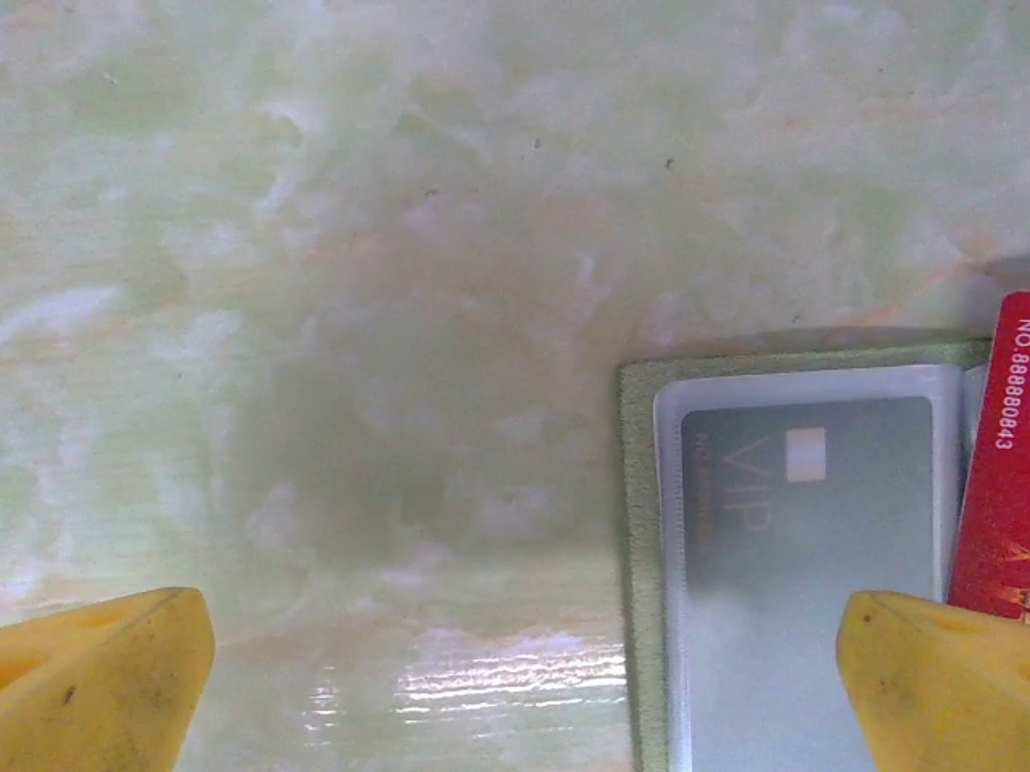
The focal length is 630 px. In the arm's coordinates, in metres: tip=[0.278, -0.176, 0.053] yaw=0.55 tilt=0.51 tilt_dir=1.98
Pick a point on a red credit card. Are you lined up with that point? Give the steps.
Red credit card: at (992, 550)
Spot straight below the gripper: (508, 523)
Error right in the picture ≈ 0.100 m
Error up in the picture ≈ -0.003 m
Picture right, in the arm's axes = (cos(yaw), sin(yaw)) = (cos(0.55), sin(0.55)) = (0.853, 0.523)
Picture up, in the arm's axes = (-sin(yaw), cos(yaw)) = (-0.523, 0.853)
Move = error right · picture right + error up · picture up = 0.100 · (0.853, 0.523) + (-0.003) · (-0.523, 0.853) = (0.087, 0.050) m
New position = tip + move = (0.278, -0.176) + (0.087, 0.050) = (0.365, -0.126) m
Length of the move = √(0.087² + 0.050²) = 0.100 m
Lined up (within 0.02 m)? 0.100 ≥ 0.02, so no
